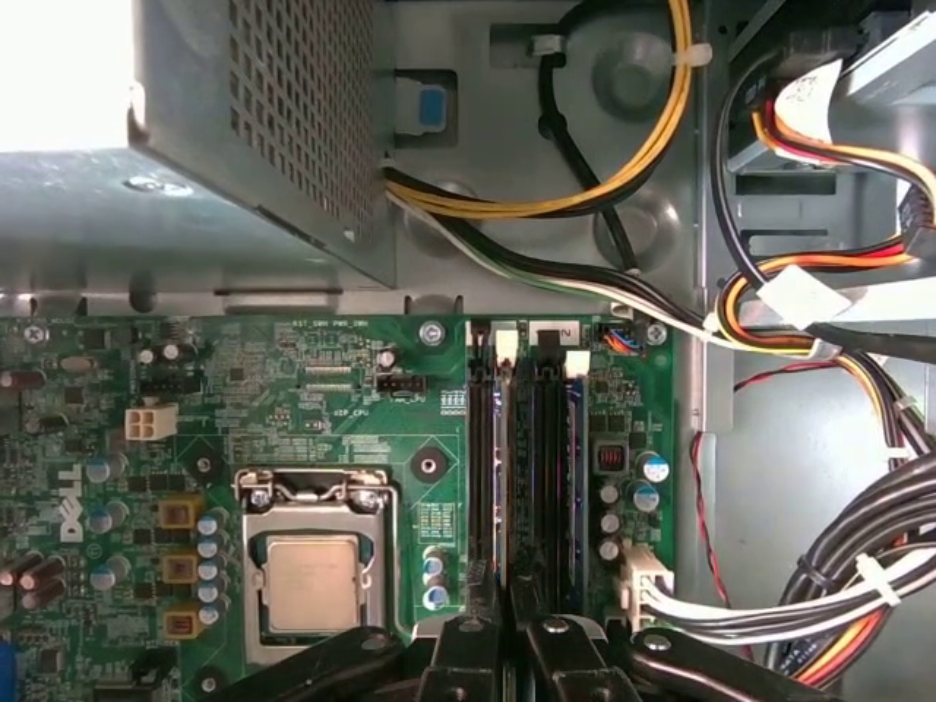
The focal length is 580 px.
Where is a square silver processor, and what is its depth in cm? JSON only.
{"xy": [313, 571], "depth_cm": 18.7}
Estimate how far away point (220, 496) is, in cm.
19.1
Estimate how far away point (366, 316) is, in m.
0.190
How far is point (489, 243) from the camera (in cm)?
18.1
